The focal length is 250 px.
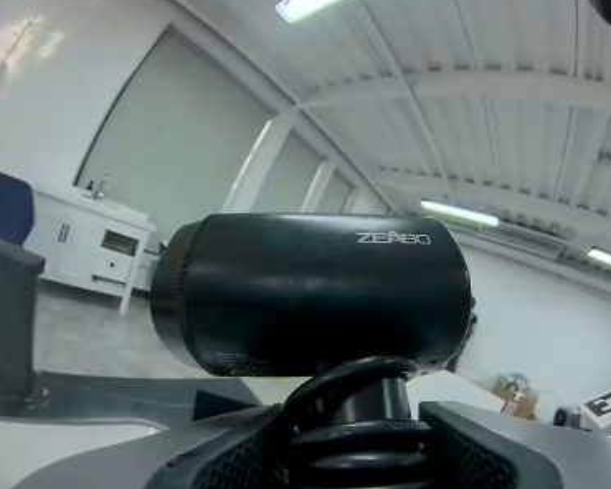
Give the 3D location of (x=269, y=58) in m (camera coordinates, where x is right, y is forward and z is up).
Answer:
(-0.459, 2.614, 2.109)

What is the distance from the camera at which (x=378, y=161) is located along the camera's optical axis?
3926 mm

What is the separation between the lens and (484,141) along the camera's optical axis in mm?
2224

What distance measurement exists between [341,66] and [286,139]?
1271mm

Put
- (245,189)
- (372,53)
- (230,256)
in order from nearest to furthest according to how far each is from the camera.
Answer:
(230,256) → (372,53) → (245,189)

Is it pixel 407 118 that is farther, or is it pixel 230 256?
pixel 407 118

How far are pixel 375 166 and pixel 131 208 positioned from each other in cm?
352.0

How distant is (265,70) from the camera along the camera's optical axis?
2.631 metres

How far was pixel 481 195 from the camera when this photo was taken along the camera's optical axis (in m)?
2.894

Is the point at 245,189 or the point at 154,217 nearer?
the point at 154,217

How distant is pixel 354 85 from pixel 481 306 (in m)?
3.918

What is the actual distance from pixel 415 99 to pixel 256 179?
200.3 cm

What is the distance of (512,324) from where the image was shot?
312.1 centimetres

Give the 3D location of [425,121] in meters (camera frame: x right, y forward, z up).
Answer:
(1.138, 2.239, 1.268)

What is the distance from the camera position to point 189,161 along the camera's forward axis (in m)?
2.703

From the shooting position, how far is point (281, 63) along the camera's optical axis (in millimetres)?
2707

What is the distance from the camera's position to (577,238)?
7.708 ft

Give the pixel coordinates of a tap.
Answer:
(15,322)
